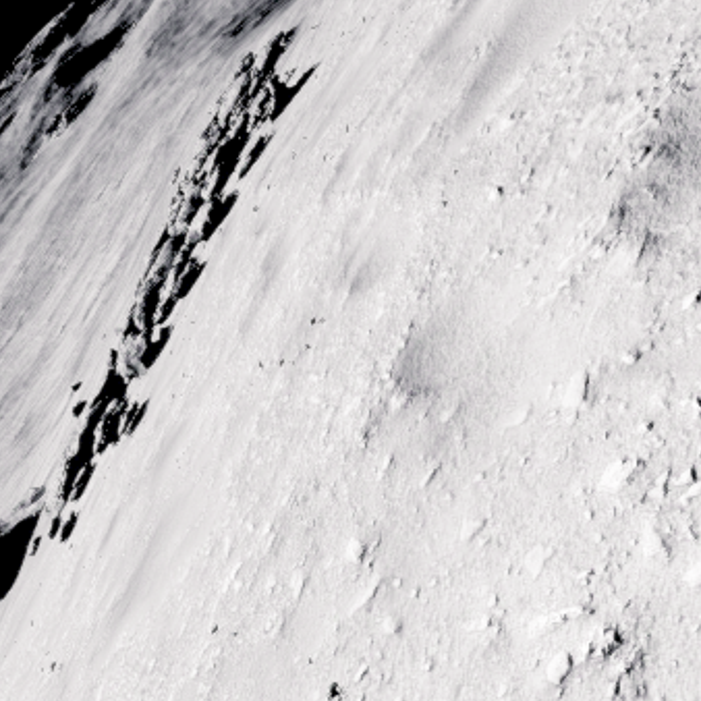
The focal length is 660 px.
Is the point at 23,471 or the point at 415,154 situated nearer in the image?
the point at 415,154

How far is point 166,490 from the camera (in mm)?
5658

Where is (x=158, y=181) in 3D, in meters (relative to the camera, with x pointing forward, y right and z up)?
(32.20, -9.29, 7.86)

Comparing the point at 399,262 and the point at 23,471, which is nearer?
the point at 399,262

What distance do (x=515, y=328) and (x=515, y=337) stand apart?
0.14 feet

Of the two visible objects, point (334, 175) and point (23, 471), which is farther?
point (23, 471)

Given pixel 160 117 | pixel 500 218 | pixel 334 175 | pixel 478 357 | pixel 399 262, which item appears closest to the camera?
pixel 478 357

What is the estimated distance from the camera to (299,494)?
331 centimetres

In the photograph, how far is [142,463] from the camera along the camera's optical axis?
718 centimetres

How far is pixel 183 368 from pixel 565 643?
270 inches

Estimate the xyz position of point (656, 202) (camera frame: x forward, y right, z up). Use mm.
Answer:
(2394, 922, 431)

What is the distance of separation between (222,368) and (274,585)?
3518mm

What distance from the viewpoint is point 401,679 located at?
1975 mm

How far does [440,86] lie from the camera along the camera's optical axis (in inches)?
208

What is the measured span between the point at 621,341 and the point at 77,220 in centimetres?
4626

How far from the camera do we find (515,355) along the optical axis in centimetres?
251

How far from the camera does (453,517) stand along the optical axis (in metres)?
2.25

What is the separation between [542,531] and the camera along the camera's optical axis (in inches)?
75.1

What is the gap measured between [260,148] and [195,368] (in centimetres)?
595

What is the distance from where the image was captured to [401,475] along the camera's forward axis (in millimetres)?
2651

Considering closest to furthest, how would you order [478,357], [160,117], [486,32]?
[478,357], [486,32], [160,117]

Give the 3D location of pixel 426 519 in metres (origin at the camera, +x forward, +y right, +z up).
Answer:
(2.36, 0.26, -0.61)

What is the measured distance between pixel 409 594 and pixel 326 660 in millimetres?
451
